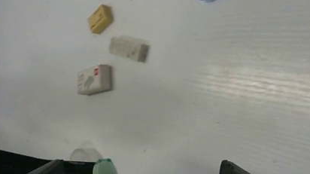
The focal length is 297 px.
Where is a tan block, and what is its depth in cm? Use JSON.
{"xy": [100, 18], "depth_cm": 36.9}
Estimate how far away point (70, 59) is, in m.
0.437
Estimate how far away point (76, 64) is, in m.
0.426
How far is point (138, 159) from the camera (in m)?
0.340
